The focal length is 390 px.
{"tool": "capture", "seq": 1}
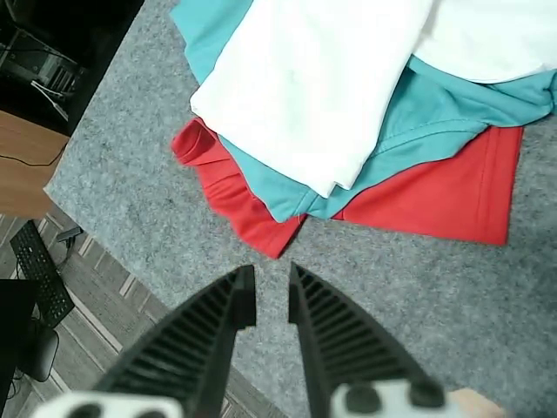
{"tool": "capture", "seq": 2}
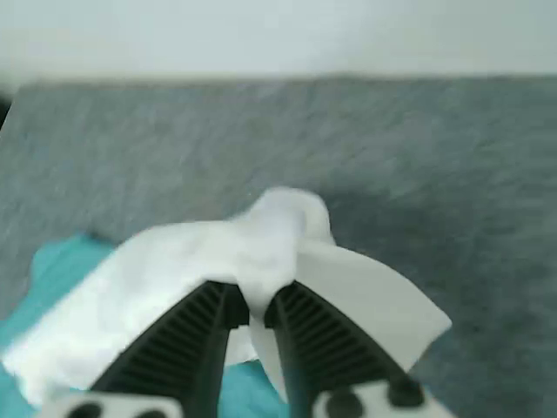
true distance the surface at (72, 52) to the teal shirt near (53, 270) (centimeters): 24.9
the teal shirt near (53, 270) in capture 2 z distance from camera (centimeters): 34.3
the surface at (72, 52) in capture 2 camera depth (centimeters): 43.7
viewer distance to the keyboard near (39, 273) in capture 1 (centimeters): 132.9
